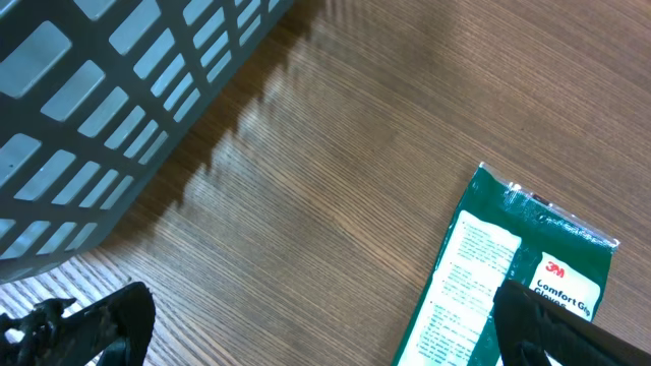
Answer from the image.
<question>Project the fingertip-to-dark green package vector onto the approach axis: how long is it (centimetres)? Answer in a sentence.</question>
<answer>The forward offset of the dark green package from the gripper's fingertips along the tool axis is 14.9 cm.</answer>
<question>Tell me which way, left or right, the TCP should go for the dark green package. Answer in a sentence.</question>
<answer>The side of the gripper that the dark green package is on is the right.</answer>
